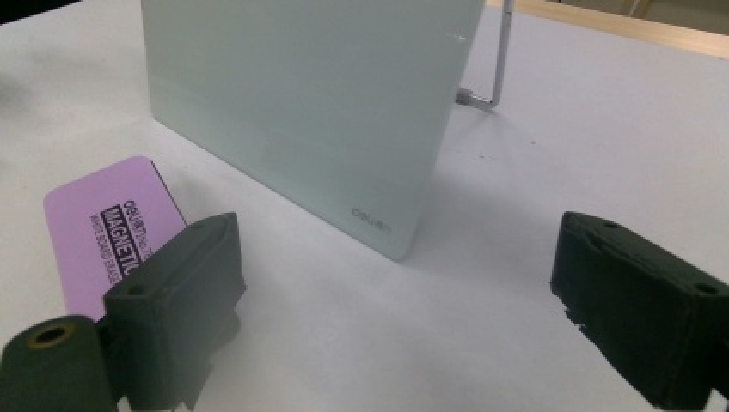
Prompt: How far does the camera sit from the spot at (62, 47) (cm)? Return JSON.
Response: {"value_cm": 34.9}

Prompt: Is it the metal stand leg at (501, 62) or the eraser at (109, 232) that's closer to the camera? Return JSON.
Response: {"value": "eraser"}

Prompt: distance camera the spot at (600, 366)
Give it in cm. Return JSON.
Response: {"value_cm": 14.4}

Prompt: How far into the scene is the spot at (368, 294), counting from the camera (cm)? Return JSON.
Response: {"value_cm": 16.8}

